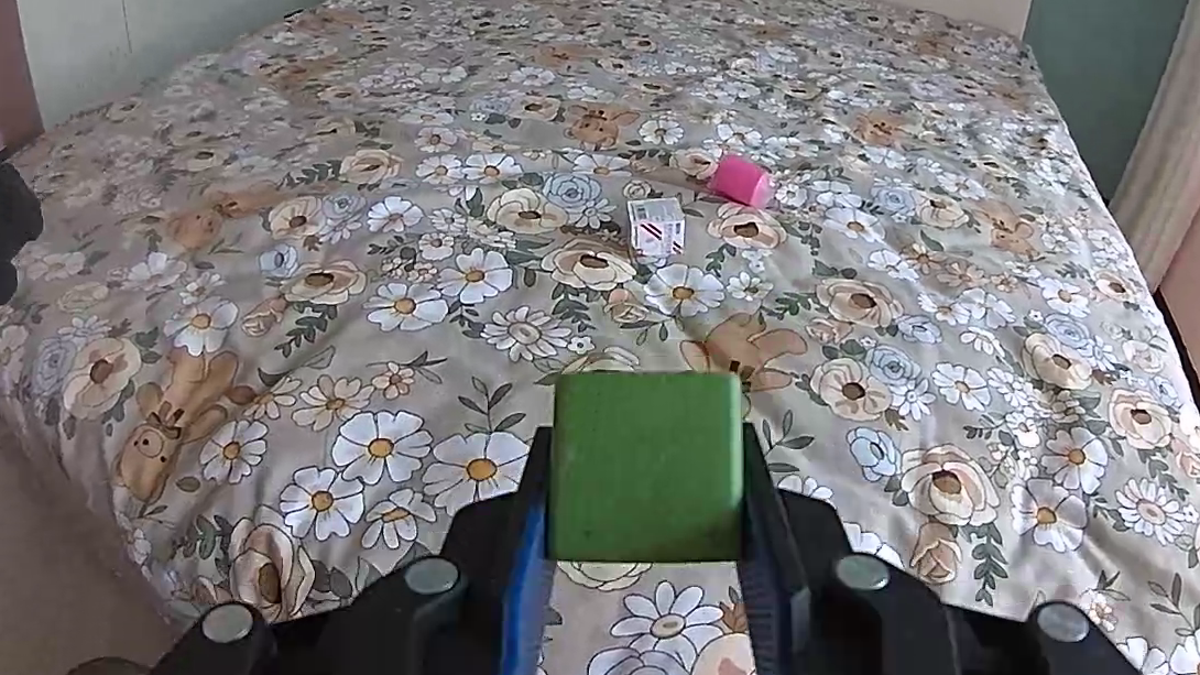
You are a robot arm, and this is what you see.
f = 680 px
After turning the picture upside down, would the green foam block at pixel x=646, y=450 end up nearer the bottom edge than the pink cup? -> no
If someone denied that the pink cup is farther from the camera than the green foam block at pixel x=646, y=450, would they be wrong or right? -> wrong
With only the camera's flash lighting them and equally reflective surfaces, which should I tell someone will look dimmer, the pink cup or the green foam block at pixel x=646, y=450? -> the pink cup
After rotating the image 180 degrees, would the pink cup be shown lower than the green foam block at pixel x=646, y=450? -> yes
